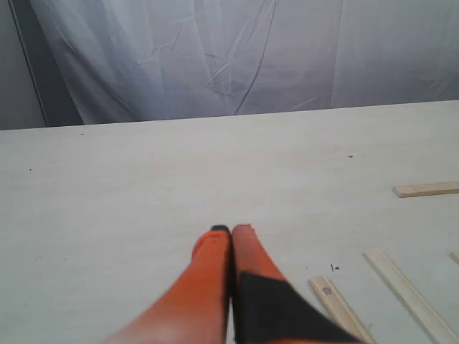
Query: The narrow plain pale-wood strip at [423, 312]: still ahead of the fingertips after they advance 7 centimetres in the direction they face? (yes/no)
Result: yes
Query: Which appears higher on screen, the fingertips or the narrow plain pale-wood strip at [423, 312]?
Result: the fingertips
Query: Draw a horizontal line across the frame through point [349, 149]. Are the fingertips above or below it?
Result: below
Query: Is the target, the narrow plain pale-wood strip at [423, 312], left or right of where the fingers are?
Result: right
